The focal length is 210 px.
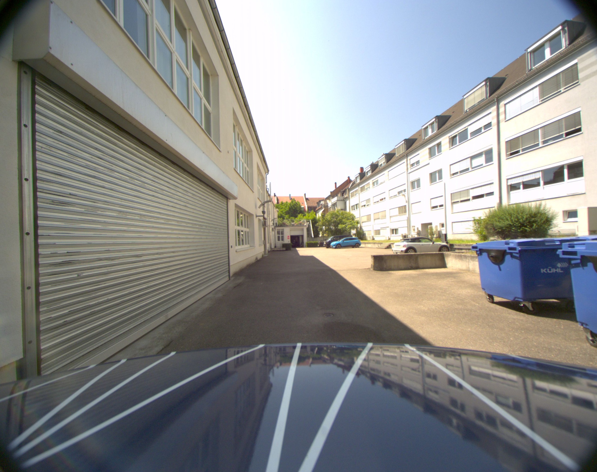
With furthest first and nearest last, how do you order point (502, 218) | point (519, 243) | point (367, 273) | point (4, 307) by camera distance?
1. point (502, 218)
2. point (519, 243)
3. point (367, 273)
4. point (4, 307)

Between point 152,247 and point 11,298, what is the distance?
76.2 inches

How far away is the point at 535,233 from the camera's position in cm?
1221

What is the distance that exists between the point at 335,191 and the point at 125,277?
6359 centimetres

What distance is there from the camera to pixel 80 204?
98.1 inches

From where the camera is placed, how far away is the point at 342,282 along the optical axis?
753 cm

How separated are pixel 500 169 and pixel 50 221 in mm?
25333

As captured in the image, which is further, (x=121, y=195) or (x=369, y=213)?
(x=369, y=213)

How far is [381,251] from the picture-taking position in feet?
73.8

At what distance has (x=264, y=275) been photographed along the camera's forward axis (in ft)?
29.7

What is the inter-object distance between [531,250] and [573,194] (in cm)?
1709

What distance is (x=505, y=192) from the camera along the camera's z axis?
56.5 feet

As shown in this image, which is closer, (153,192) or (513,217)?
(153,192)

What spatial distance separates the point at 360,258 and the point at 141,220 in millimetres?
14499

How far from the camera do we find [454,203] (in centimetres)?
2594

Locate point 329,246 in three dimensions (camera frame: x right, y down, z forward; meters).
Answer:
(4.48, 1.19, 32.11)

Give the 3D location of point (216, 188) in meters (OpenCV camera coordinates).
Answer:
(-2.46, -1.46, 6.20)

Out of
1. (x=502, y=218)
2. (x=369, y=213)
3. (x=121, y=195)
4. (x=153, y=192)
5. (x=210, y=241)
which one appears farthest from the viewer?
(x=369, y=213)

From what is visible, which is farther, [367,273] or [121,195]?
[367,273]

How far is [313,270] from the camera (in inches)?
406

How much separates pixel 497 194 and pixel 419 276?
16538mm

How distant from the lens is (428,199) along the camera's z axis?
1007 inches

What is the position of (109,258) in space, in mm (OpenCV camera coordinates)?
(-2594, 280, 2859)
